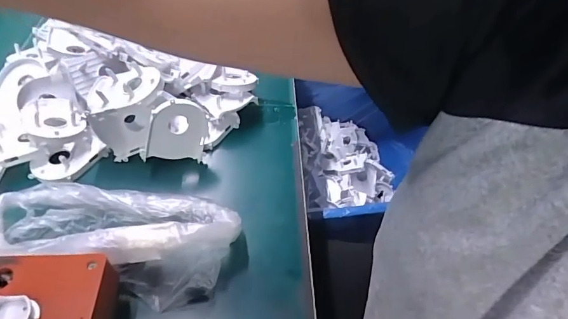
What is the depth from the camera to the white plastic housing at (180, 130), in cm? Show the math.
Edge pixels: (176, 98), (176, 159)
True span across the view: about 7.1 cm
Span in pixels = 159 - 98 = 61 px
Focal length: about 390 px
Distance from the camera = focal length * true span / span in pixels = 390 * 7.1 / 61 = 45.4 cm
